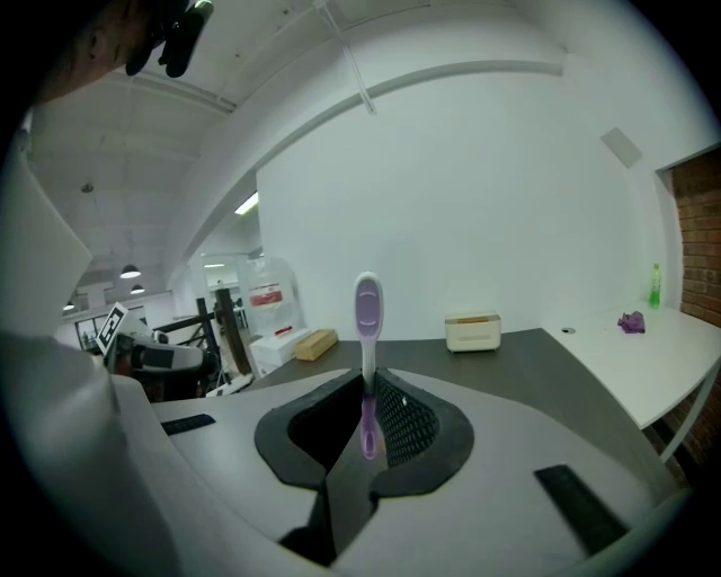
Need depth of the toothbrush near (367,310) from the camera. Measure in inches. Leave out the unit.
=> 4.0
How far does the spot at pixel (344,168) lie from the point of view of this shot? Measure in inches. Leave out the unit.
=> 30.4
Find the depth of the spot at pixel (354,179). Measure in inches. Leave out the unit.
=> 30.0
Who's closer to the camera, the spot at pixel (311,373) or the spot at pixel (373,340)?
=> spot at pixel (373,340)
